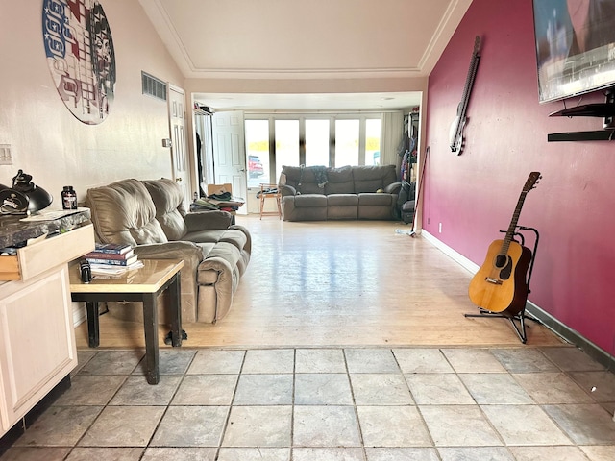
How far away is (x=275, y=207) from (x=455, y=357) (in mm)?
6290

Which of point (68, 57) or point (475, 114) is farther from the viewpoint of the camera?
point (475, 114)

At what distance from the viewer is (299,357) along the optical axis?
2.44m

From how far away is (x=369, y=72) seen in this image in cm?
549

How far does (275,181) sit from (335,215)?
1.84 metres

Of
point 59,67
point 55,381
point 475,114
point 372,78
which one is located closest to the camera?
point 55,381

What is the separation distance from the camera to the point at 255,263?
454 cm

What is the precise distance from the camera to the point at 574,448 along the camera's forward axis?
1.69m

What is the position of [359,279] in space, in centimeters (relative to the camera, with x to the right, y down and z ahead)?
(48, 46, 392)

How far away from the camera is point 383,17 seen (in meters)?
4.50

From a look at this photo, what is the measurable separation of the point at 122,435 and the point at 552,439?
1786 mm

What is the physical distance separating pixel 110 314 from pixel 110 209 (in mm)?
732

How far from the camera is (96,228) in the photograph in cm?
274

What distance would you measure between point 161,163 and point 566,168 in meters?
3.75

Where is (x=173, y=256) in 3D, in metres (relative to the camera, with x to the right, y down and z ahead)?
(-0.86, 0.17, 2.73)

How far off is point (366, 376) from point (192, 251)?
4.39 ft

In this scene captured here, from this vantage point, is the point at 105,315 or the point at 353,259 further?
the point at 353,259

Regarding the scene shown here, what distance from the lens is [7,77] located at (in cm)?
224

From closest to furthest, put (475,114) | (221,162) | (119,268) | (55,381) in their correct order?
(55,381)
(119,268)
(475,114)
(221,162)

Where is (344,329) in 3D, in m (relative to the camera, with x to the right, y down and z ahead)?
(0.25, 0.66, 2.83)

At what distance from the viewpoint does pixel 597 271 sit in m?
2.41

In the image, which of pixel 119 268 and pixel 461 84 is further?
pixel 461 84

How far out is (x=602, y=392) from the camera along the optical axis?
2094 millimetres
